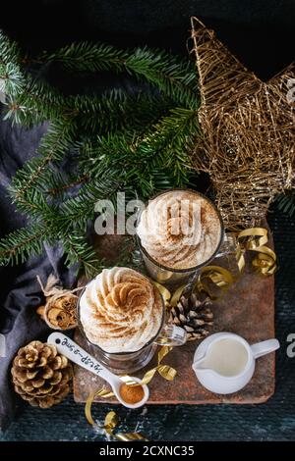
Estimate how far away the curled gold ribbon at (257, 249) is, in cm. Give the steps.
Opposite edges: (262, 227), (262, 274)
Actual span across the line of sight ≈ 7.7 cm
Span in pixels = 274 - 227 = 47 px
Focal length ≈ 640 px
Distance = focal length * actual span / span in pixels = 640 * 7.7 / 47 = 104.9 cm
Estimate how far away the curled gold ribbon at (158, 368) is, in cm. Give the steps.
Opposite edges: (171, 347), (147, 384)
Actual span across the line of sight ≈ 6.9 cm
Span in pixels = sqrt((171 - 147)^2 + (384 - 347)^2) = 44 px
Distance = focal length * actual span / span in pixels = 640 * 6.9 / 44 = 100.4 cm
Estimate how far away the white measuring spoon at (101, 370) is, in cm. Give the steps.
Opposite edges: (54, 332), (142, 405)
Actual span across the line of sight ≈ 18.3 cm
Span in pixels = sqrt((142 - 54)^2 + (405 - 332)^2) = 114 px
Distance = focal length * actual span / span in pixels = 640 * 18.3 / 114 = 102.7 cm
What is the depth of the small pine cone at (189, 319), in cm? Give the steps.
Opposite edges: (191, 292), (191, 340)
Actual span across the line of sight ≈ 7.7 cm
Span in pixels = 340 - 292 = 48 px
Distance = focal length * actual span / span in pixels = 640 * 7.7 / 48 = 102.7 cm
